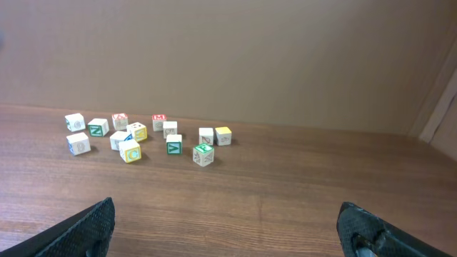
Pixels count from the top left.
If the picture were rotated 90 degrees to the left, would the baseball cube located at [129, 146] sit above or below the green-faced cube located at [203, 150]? below
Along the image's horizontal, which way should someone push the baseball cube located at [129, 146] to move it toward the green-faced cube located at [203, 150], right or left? right
